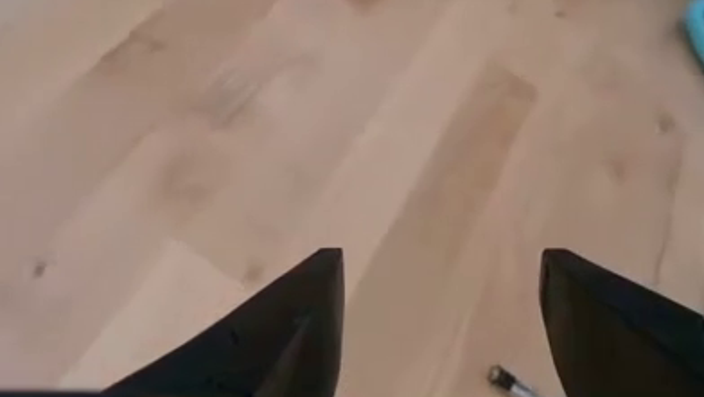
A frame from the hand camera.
From this vantage point, how far off is the spot at [695, 51]? Reply in plain English.
About 0.532 m.
Length of the straight line joining the spot at [352, 252] and the spot at [625, 72]? Reply in plain English.
approx 0.313 m
Work out which of the spot at [79, 35] and the spot at [8, 344] is closer to the camera. Reply in plain English.
The spot at [8, 344] is closer to the camera.
For this image, determine the depth of the spot at [352, 252]. Reply in plain English.
It's roughly 0.336 m from the lens.
Give me the depth of the spot at [467, 216]. Reply in plain English.
Around 0.373 m.
What is the depth value of the spot at [512, 49]? Reply in plain English.
About 0.445 m.
